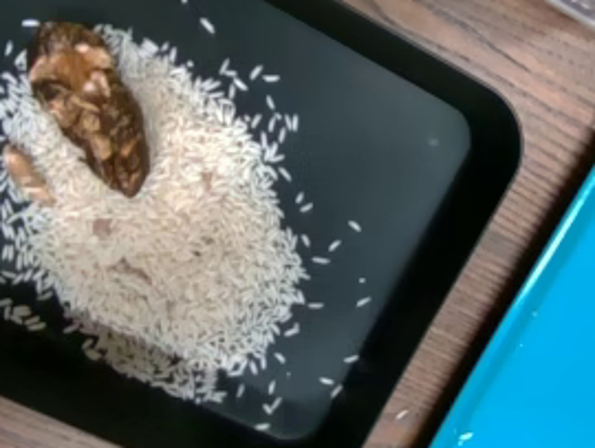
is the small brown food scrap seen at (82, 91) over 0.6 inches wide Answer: yes
